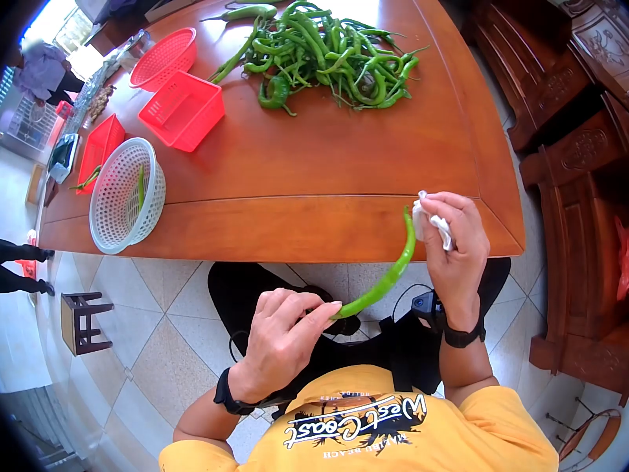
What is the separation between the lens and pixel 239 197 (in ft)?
1.04

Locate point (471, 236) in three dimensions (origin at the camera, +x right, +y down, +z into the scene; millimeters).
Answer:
(140, 0, 185)

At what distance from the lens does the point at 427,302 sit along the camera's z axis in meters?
0.28

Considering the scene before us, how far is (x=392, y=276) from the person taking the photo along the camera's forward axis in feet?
0.74

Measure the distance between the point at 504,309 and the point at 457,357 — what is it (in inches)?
31.52

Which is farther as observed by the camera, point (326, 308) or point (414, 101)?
point (414, 101)

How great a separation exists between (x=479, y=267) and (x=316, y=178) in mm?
222

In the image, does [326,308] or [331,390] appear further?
[331,390]

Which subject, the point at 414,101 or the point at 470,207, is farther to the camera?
the point at 414,101

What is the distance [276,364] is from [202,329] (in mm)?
809

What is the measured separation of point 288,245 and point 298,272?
0.57 meters

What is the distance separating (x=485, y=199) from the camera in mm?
282

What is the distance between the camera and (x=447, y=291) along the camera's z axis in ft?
0.69

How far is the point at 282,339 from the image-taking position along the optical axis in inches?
8.03

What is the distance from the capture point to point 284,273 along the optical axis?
0.84 meters

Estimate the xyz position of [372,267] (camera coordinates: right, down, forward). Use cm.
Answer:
(20.1, 10.9, 82.0)

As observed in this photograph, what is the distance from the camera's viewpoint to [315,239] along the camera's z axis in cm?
30.3

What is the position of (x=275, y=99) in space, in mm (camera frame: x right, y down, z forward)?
(-60, -198, 310)

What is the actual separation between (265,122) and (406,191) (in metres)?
0.23

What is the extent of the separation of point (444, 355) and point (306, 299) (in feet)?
0.81

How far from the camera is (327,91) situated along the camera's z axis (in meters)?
0.33
